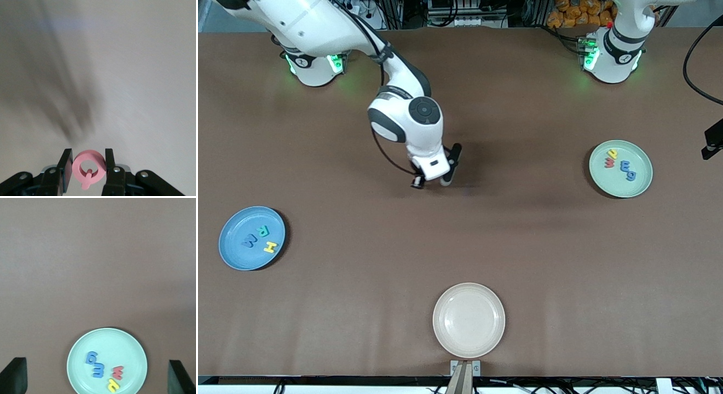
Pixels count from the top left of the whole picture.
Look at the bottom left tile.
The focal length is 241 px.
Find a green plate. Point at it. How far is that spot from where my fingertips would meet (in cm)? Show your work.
Where the fingertips would meet: at (98, 371), depth ~ 16.4 cm
Green plate: at (127, 346), depth ~ 61.4 cm
Ahead = object depth - fingertip depth = 61.4 - 16.4 = 45.0 cm
Right of the fingertips ~ 4.6 cm
Down from the fingertips ~ 10.6 cm
Distance = sqrt(ahead**2 + right**2 + down**2) = sqrt(45.0**2 + 4.6**2 + 10.6**2) = 46.5 cm
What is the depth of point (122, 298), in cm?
61.2
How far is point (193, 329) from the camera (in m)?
0.622
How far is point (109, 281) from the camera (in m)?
0.609
